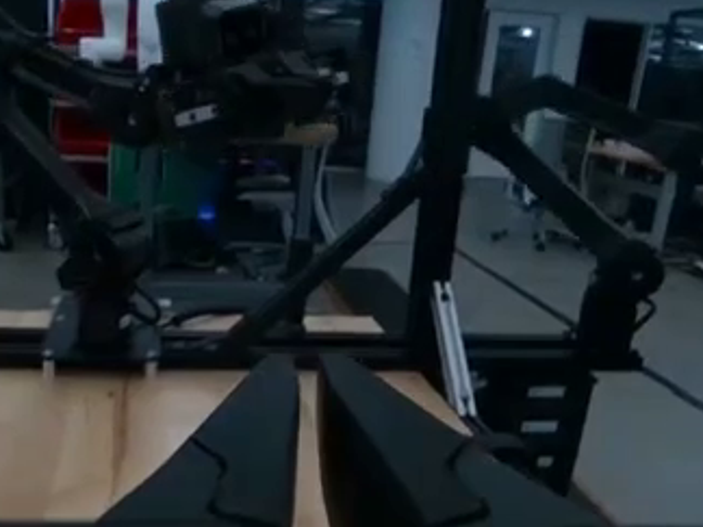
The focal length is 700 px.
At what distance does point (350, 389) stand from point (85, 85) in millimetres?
663

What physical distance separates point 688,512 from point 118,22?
89.34 inches

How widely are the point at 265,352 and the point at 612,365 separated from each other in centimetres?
41.3

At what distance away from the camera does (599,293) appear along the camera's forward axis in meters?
0.85

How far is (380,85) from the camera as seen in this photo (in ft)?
16.38

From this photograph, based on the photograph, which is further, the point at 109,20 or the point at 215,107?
the point at 109,20

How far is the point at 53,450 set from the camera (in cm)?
56.6

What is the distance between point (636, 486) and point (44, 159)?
194.9cm

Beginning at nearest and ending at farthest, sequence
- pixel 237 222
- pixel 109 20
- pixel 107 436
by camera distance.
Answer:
1. pixel 107 436
2. pixel 109 20
3. pixel 237 222

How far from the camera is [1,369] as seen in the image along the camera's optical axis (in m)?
0.70

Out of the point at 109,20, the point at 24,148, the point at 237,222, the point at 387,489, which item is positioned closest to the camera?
the point at 387,489

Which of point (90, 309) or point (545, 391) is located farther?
point (545, 391)

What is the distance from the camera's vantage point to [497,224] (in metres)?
4.89

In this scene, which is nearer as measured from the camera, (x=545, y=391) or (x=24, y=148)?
(x=24, y=148)

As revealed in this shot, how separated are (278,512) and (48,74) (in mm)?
725

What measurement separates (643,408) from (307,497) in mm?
2356

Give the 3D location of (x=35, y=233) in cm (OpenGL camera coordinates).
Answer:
(-199.8, 19.4, -422.0)

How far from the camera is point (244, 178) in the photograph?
2.86 m

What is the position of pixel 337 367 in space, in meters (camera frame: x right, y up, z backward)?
(-0.002, -0.015, -0.099)

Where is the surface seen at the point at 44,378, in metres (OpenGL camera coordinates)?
(-0.319, -0.120, -0.693)

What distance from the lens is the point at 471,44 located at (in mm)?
740

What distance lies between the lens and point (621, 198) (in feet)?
15.09

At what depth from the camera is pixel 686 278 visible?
4407 millimetres
